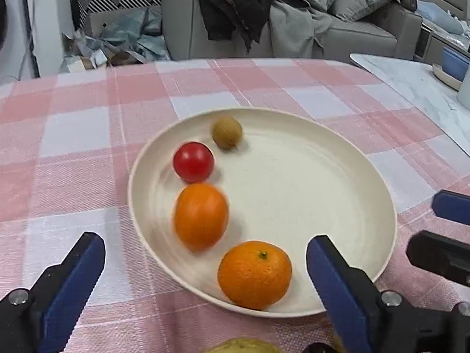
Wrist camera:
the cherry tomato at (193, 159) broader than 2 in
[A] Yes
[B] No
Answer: B
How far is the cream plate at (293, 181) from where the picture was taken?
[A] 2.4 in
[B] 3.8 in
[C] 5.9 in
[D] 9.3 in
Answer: D
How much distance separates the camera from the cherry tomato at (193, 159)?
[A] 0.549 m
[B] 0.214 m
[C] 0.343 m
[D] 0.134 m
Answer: B
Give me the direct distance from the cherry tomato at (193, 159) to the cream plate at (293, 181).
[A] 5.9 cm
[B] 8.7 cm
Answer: B
